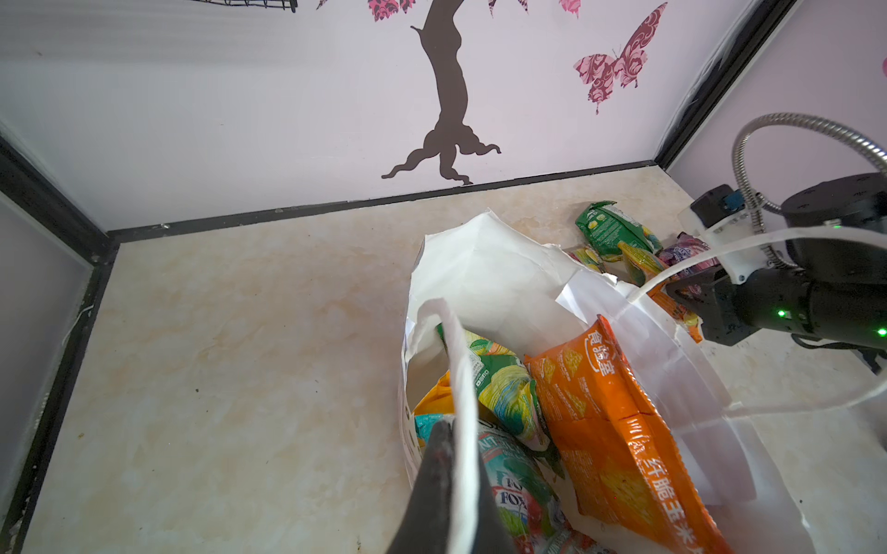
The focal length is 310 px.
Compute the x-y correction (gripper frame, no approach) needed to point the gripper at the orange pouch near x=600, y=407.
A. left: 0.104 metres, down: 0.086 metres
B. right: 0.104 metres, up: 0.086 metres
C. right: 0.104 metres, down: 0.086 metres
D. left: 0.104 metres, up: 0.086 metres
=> C
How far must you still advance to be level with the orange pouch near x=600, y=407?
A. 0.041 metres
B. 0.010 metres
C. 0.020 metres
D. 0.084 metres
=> D
